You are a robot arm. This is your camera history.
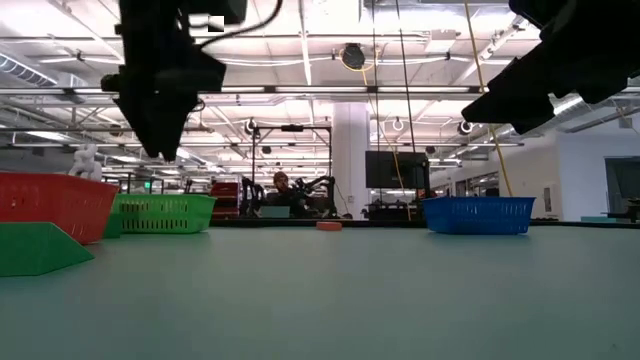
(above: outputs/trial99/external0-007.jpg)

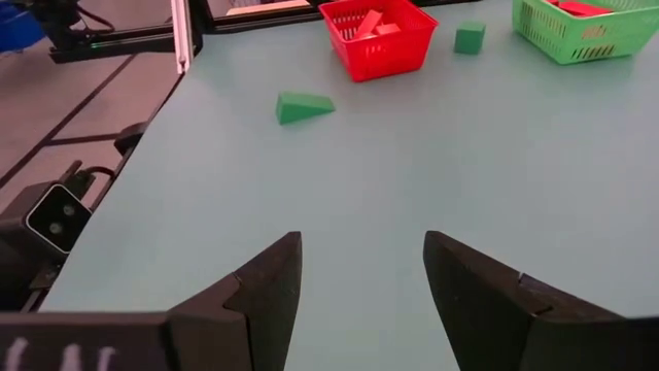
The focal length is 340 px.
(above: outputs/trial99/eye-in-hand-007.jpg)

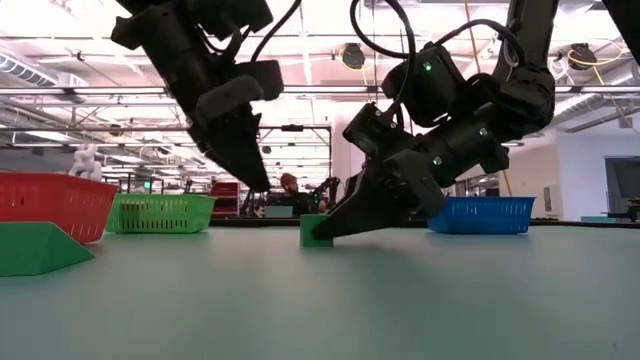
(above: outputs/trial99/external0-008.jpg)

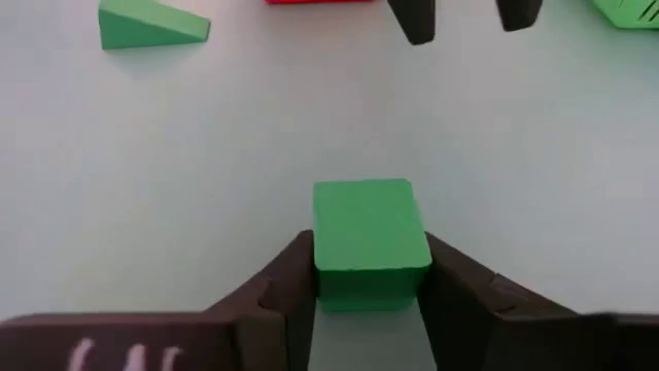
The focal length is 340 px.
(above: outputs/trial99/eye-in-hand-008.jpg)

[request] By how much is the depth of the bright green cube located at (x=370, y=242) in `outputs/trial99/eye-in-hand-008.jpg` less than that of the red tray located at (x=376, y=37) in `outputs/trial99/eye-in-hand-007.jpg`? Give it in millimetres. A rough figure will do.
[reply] 273 millimetres.
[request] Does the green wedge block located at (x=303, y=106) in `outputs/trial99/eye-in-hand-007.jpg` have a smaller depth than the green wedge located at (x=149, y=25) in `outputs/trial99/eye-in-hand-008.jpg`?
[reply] No.
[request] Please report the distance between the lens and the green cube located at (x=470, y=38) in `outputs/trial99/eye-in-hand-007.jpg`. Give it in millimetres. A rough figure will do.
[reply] About 412 millimetres.
